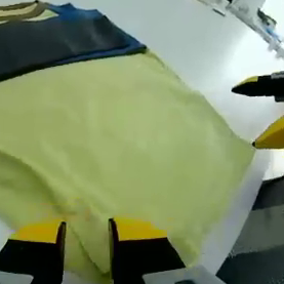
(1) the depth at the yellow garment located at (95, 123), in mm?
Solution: 211 mm
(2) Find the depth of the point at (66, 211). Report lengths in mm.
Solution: 151 mm
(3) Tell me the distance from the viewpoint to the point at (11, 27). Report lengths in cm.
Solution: 23.3 cm
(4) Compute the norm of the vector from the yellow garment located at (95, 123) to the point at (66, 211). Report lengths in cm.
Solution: 9.4 cm
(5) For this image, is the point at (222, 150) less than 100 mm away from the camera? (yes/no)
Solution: No
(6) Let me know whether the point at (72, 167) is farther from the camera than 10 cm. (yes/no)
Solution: Yes
